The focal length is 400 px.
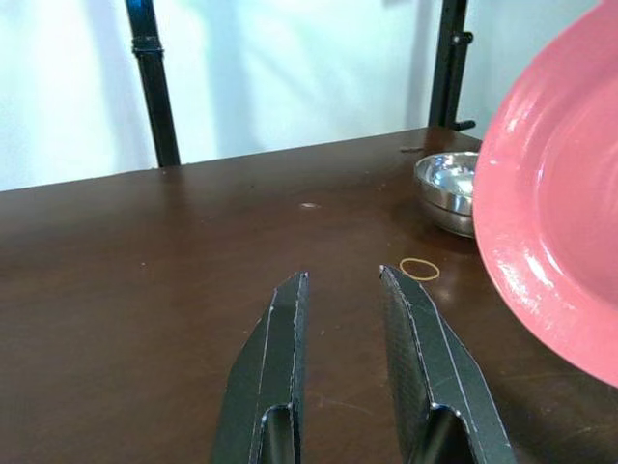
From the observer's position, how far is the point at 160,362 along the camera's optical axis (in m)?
0.296

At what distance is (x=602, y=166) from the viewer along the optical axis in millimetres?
254

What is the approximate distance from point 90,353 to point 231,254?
165mm

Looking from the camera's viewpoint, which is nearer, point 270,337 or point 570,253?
point 270,337

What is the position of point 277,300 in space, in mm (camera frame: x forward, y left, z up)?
(93, 8, -17)

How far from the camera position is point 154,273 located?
15.63 inches

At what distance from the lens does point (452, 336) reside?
0.263 ft

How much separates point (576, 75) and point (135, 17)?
30.06 inches

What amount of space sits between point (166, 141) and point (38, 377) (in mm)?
647

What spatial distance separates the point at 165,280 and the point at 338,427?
22.6 cm

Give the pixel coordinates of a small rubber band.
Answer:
(418, 270)

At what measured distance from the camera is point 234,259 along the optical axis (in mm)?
417

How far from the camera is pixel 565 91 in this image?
0.265 metres

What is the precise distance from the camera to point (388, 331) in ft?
0.316

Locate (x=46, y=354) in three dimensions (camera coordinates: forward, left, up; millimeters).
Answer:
(303, 206, -96)

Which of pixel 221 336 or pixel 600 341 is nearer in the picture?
pixel 600 341

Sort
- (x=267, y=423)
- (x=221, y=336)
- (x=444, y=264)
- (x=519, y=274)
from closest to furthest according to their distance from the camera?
1. (x=267, y=423)
2. (x=519, y=274)
3. (x=221, y=336)
4. (x=444, y=264)

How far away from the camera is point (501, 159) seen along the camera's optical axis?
286 millimetres
